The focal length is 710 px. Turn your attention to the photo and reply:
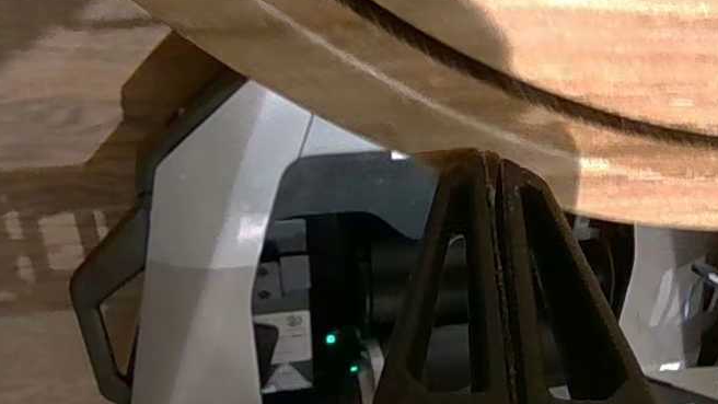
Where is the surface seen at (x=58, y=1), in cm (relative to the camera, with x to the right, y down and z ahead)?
(-28.0, -18.9, 69.9)

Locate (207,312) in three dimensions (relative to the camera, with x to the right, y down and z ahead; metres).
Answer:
(-0.119, 0.087, 0.581)

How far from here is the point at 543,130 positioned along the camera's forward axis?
0.125m

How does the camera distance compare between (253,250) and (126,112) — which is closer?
(253,250)

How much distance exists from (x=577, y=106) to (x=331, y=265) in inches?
20.02

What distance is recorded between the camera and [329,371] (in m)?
0.688

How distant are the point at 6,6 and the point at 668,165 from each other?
0.705m

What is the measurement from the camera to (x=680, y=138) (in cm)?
13.1

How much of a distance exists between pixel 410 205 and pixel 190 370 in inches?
9.13

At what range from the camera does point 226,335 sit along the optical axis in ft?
1.952

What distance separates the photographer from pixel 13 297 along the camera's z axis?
34.28 inches

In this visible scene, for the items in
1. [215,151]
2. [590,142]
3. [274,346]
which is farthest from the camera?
[274,346]

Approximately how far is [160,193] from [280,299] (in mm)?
154

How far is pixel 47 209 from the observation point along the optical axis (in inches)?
32.10

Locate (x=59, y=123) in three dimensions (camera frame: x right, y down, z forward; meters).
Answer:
(-0.304, -0.081, 0.763)

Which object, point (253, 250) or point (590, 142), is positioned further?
point (253, 250)

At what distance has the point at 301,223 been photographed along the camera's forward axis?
59.1 centimetres

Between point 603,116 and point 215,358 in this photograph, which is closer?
point 603,116

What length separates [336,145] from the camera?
521 mm

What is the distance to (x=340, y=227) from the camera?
602 millimetres

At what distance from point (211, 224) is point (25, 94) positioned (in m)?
0.323

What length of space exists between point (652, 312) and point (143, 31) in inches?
22.22

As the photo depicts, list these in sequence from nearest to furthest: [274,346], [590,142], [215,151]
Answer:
[590,142], [215,151], [274,346]
